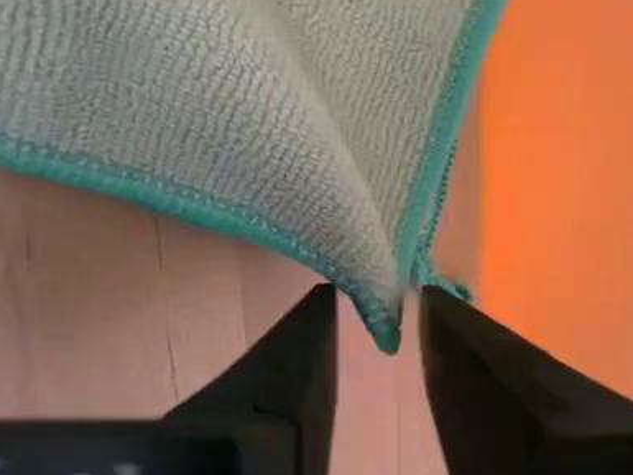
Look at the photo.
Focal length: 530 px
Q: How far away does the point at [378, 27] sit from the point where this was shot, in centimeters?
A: ~13.4 cm
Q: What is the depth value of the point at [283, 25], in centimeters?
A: ~12.2 cm
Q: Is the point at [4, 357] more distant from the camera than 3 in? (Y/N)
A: Y
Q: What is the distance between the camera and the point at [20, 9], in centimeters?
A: ~10.0 cm
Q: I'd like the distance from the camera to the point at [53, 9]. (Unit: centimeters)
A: ~10.2 cm
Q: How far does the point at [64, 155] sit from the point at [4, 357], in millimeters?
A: ~46 mm
